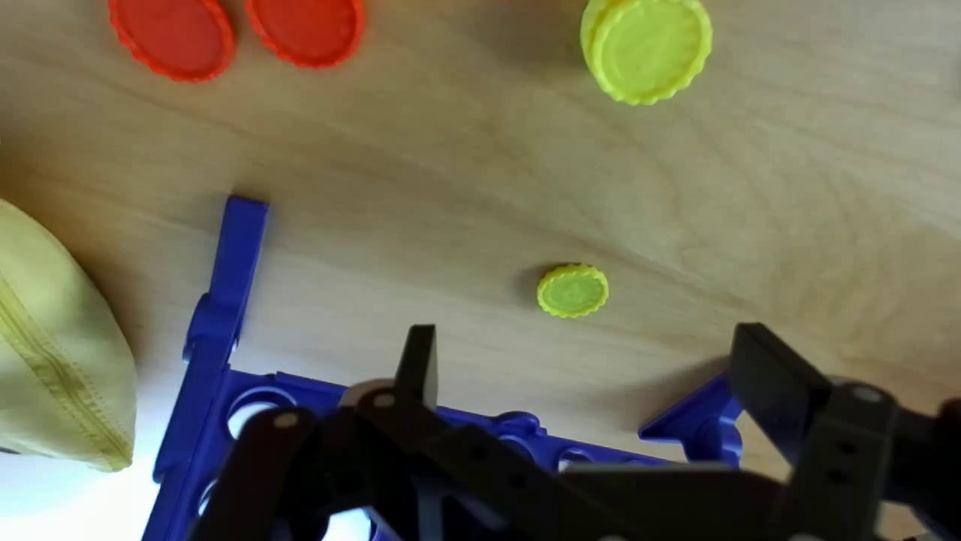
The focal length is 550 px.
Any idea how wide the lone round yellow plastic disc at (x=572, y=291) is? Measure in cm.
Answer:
around 3.3 centimetres
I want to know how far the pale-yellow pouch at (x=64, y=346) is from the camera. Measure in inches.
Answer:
around 9.3 inches
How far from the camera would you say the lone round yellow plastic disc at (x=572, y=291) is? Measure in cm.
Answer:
around 24.6 centimetres
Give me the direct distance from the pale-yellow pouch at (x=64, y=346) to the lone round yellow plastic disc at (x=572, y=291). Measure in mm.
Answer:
around 220 millimetres
